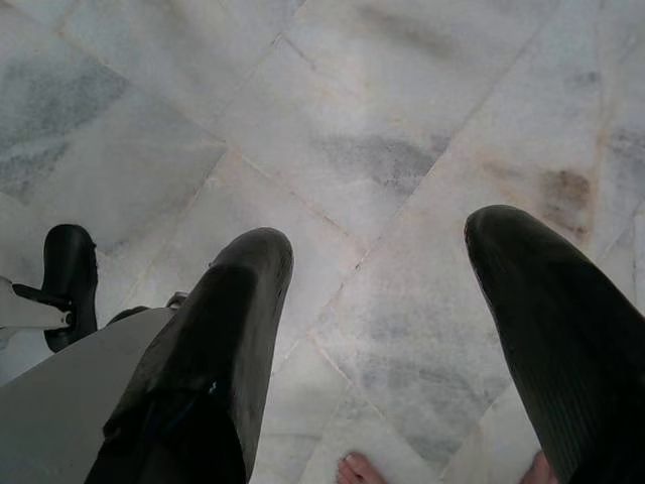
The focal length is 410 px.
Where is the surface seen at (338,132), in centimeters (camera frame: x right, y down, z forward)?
(2.3, -16.9, 64.6)

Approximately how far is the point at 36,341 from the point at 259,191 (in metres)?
0.419

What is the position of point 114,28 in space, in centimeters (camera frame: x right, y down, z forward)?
(-32.0, -32.2, 61.5)

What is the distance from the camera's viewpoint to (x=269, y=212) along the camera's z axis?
645 mm

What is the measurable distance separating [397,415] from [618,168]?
56.0 cm

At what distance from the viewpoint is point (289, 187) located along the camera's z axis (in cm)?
64.5

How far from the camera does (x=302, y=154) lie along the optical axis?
0.643 m

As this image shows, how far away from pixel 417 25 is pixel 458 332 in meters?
0.502

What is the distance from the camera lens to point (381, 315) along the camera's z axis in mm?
657

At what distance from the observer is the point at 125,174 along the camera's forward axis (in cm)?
62.8

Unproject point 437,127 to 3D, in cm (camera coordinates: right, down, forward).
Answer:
(18.5, -18.1, 65.8)

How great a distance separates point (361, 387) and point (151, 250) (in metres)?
0.398

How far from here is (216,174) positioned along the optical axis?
0.636m

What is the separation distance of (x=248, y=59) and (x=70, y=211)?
36.4cm

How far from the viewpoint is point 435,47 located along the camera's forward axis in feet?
2.145

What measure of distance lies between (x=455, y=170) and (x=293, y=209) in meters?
0.270

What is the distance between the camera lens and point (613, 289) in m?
0.073

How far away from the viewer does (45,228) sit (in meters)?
0.625
